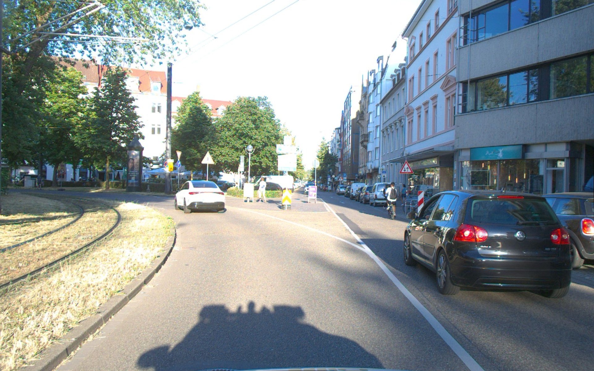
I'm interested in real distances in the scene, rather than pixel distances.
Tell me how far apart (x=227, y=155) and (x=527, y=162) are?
1088 inches

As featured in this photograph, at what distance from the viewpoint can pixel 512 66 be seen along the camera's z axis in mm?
27029

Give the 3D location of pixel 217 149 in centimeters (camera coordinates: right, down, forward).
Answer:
(-836, -313, 4957)

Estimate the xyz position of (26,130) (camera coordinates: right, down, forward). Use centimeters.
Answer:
(-1635, -295, 2970)

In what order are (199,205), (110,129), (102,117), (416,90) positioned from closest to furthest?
(199,205) < (416,90) < (102,117) < (110,129)

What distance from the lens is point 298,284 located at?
24.8 ft

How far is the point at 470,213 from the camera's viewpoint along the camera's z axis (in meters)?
6.64

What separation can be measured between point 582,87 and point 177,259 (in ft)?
81.8

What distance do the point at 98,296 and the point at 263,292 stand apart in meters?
2.20

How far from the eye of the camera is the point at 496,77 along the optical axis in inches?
1149

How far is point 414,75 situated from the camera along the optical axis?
149 ft

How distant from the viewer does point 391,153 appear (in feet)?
185

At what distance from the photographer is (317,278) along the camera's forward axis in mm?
8150

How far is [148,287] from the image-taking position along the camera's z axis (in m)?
7.39

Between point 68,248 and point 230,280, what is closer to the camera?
point 230,280

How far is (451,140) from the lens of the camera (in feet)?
109

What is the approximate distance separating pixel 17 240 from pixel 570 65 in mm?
26214

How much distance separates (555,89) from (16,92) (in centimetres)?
2747

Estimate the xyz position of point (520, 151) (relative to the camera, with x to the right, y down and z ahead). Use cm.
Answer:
(1156, -159, 2644)

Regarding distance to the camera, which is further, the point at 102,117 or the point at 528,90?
the point at 102,117

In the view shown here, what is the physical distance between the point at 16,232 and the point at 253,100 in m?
40.2

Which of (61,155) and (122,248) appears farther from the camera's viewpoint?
(61,155)

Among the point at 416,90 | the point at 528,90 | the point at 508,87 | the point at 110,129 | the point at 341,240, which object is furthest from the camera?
the point at 110,129
